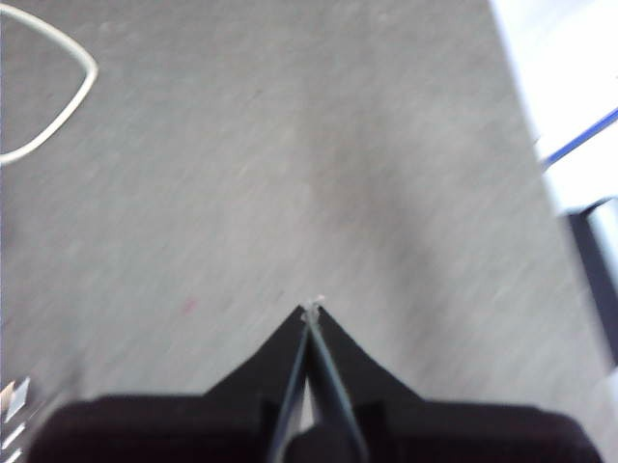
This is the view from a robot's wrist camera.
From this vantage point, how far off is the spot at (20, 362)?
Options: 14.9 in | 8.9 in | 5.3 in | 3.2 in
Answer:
14.9 in
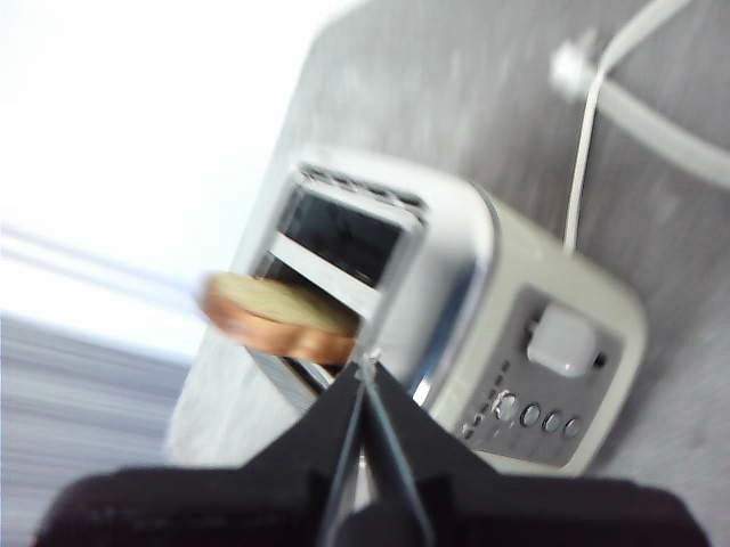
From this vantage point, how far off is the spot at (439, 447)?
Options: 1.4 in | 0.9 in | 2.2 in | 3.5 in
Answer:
3.5 in
